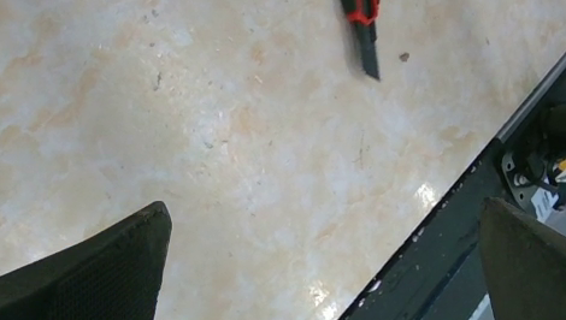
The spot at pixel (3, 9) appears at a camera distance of 28 cm.
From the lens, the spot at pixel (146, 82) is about 32 cm away.
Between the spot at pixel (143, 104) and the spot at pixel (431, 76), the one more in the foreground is the spot at pixel (143, 104).
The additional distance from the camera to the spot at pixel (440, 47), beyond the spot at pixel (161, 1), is 14 cm.
